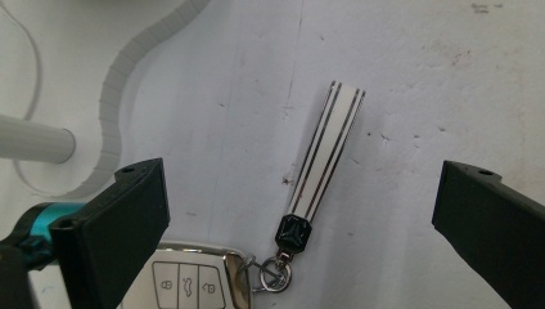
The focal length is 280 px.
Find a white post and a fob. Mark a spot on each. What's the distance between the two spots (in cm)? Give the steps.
White post: at (32, 142), depth ~ 13.2 cm
Fob: at (192, 277), depth ~ 13.7 cm
Gap across the image ~ 10.0 cm
Depth gap = 13.7 - 13.2 = 0.5 cm
Total distance = sqrt(gap across the image**2 + depth gap**2) = sqrt(10.0**2 + 0.5**2) = 10.0 cm
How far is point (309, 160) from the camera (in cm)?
14.4
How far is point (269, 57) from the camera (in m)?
0.16
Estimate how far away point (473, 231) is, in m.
0.08
